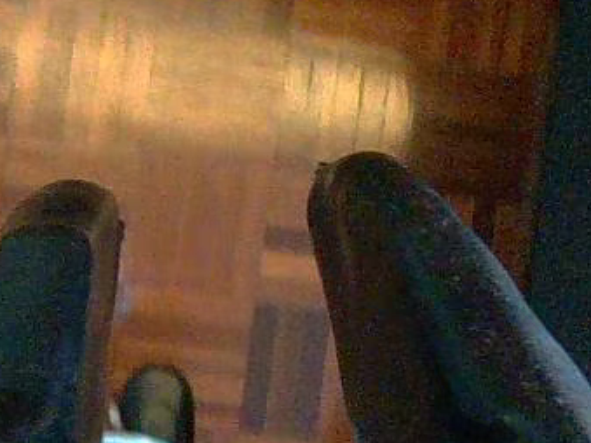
pixel (422,211) / pixel (175,184) distance (cm) = 58.5
farther-by pixel (272,320) vs pixel (422,211) (cm) = 60.0
pixel (461,171) depth (cm) = 72.5
farthest of pixel (532,175) and pixel (86,140) = pixel (532,175)
pixel (175,184) z-depth (cm) = 65.0
est. distance pixel (86,140) to pixel (272,320) (cm) = 24.9
spatial distance pixel (532,175) to pixel (227,330) (cm) = 34.9
